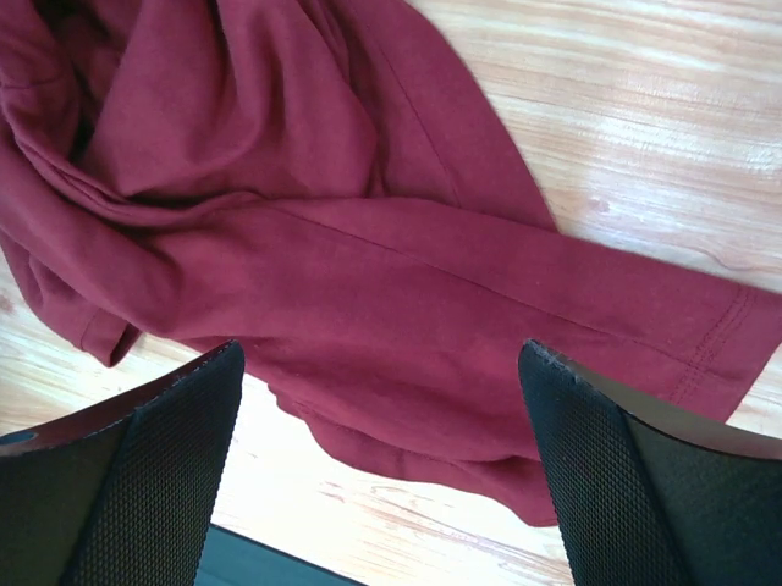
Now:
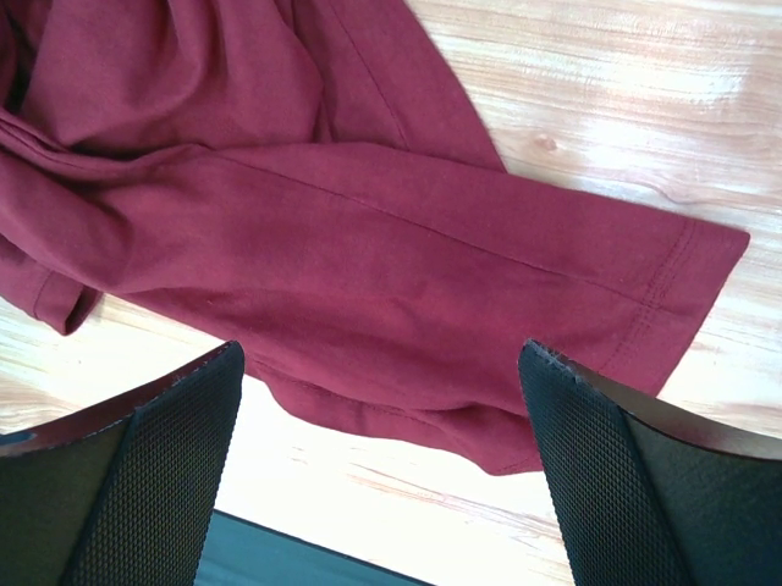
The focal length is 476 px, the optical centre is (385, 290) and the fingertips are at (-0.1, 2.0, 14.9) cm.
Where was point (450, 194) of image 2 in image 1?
[500, 252]
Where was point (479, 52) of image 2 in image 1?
[534, 113]
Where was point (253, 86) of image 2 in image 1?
[310, 141]
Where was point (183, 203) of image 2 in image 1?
[235, 252]
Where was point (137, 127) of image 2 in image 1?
[194, 178]
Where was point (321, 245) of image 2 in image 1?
[372, 299]
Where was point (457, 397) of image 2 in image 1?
[499, 450]
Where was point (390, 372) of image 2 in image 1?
[434, 423]
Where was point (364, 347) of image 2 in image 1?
[409, 397]
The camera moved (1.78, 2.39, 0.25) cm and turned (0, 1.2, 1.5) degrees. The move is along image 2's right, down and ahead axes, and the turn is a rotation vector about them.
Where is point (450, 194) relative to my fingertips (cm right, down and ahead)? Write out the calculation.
Match in image 1: (500, 252)
Lens distortion: small
Without the rotation = (500, 252) rotated by (0, -1.2, -1.5) degrees = (488, 249)
Disparity in y = 249 - 194 = 55 px
Pixels from centre = 249 - 290 = -41 px
Depth = (focal length * move down - pixels from centre * move ahead) / disparity = (476 * 2.39 - (-41) * 0.25) / 55 = (1137.64 - (-10.25)) / 55 = 1147.89 / 55 = 20.9 cm
Right of the camera = (x - centre x) * depth / focal length = (450 - 385) * 20.9 / 476 = 2.9 cm
Down from the camera = (y - centre y) * depth / focal length = (194 - 290) * 20.9 / 476 = -4.2 cm
From the fingertips = (right, down, depth) - fingertips = (2.9, -4.2, 20.9) - (-0.1, 2.0, 14.9) = (3.0, -6.2, 6.0) cm
Would closing now pinch that exact spot? no
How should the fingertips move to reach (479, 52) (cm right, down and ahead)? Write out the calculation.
Match in image 1: (534, 113)
Lens distortion: small
Without the rotation = (534, 113) rotated by (0, -1.2, -1.5) degrees = (518, 110)
Disparity in y = 110 - 52 = 58 px
Pixels from centre = 110 - 290 = -180 px
Depth = (focal length * move down - pixels from centre * move ahead) / disparity = (476 * 2.39 - (-180) * 0.25) / 58 = (1137.64 - (-45)) / 58 = 1182.64 / 58 = 20.4 cm
Right of the camera: about 4.0 cm
Down from the camera: about -10.4 cm
From the fingertips = (right, down, depth) - fingertips = (4.0, -10.4, 20.4) - (-0.1, 2.0, 14.9) = (4.1, -12.4, 5.5) cm
Would closing now pinch that exact spot? no
